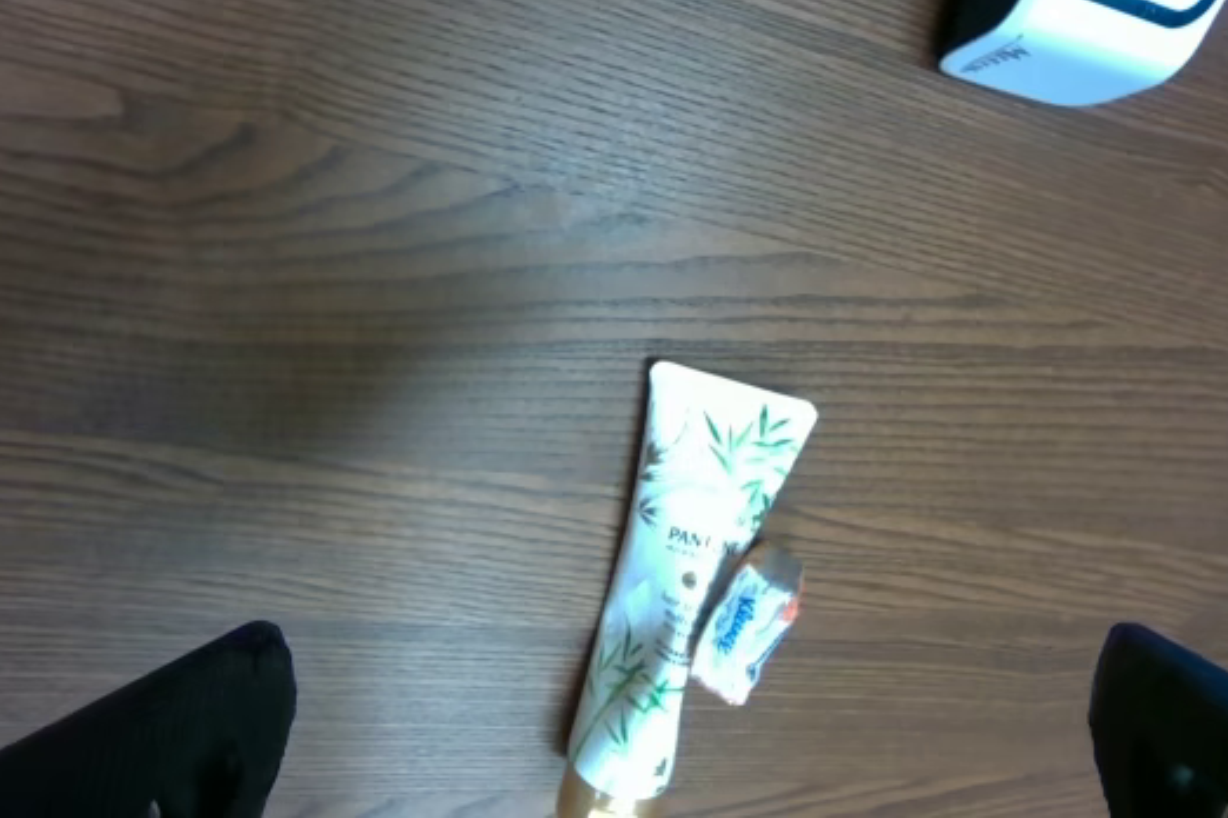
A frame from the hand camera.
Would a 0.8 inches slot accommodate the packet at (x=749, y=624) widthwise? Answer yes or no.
no
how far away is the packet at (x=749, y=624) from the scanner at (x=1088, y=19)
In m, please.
0.270 meters
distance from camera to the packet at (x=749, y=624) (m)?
0.321 meters
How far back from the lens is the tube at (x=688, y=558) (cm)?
31.8 centimeters
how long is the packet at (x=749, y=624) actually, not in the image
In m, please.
0.070 meters
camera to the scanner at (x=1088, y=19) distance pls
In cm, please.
28.4 centimeters
